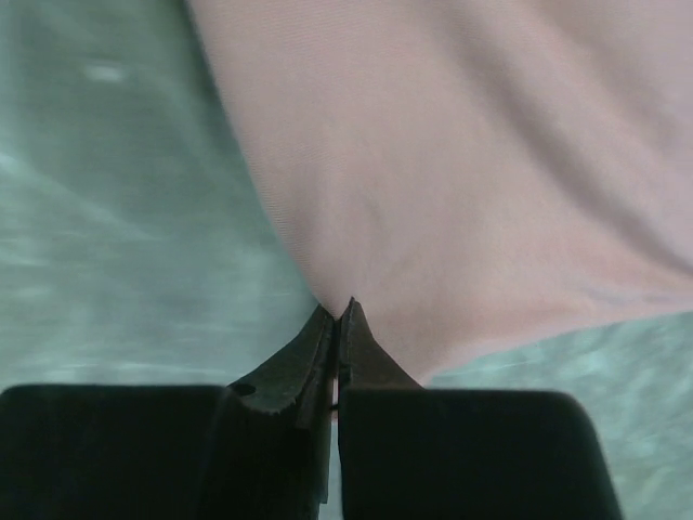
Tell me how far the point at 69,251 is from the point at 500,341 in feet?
0.584

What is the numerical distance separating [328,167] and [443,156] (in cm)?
4.2

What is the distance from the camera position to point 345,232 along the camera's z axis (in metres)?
0.162

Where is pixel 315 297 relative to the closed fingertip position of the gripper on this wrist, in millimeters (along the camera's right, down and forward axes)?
(-11, -2, 23)

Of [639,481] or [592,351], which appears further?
[639,481]

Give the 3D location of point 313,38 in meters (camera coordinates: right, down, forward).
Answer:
(-0.013, -0.070, 0.135)

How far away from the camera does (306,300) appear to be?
0.175 metres

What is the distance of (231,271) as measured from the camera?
0.545 ft

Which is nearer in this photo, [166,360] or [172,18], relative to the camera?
[172,18]

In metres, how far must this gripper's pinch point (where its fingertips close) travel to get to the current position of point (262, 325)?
0.044

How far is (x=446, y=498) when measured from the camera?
29 mm

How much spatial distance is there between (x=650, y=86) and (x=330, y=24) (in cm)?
11.4

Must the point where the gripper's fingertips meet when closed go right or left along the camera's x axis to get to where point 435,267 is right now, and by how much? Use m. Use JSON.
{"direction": "right", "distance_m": 0.038}

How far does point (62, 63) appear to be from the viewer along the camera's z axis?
0.132 meters

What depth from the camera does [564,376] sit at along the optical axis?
0.206 m

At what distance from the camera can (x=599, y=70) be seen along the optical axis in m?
0.147

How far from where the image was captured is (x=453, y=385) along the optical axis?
0.200 meters

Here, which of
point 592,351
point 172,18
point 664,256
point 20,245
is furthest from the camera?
point 592,351

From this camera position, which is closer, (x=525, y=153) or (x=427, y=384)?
(x=525, y=153)

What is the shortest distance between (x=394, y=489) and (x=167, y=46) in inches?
5.75

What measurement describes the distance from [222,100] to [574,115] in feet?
0.402

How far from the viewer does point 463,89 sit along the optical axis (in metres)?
0.146

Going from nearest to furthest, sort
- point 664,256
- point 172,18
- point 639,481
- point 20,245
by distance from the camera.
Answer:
point 172,18 → point 20,245 → point 664,256 → point 639,481

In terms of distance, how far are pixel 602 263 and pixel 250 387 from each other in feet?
0.529

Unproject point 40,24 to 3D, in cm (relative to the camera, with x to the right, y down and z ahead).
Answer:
(-9.5, -7.0, 12.7)

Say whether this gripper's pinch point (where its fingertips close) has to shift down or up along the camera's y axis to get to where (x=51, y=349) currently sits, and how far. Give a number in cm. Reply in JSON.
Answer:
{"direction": "down", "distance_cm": 1.9}

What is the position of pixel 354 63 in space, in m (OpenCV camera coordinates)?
(0.000, -0.064, 0.140)
